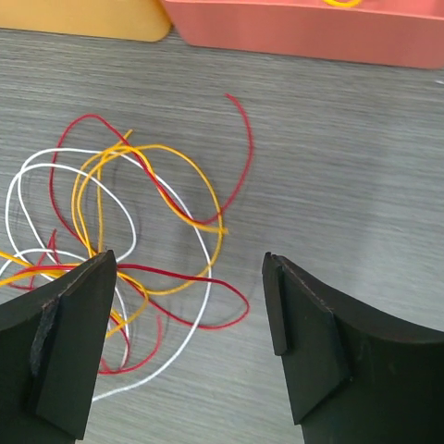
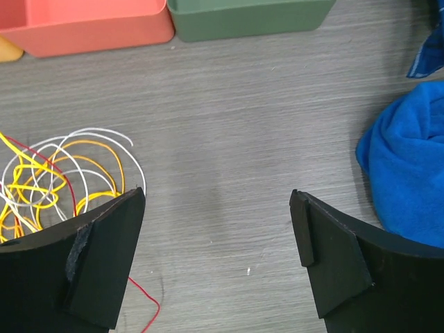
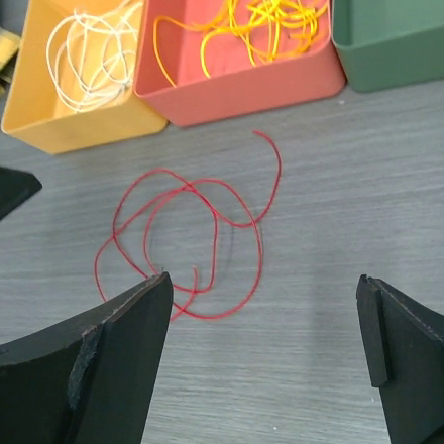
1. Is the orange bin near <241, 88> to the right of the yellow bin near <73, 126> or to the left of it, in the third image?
Right
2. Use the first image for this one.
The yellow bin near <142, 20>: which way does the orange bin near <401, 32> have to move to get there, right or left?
Left
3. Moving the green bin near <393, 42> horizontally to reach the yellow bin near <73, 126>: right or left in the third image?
Left
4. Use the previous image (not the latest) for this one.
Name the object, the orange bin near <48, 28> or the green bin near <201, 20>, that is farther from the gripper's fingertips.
The orange bin
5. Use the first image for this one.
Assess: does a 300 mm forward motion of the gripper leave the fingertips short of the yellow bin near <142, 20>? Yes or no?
No
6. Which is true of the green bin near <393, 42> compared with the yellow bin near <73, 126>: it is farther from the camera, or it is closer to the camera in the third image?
Closer
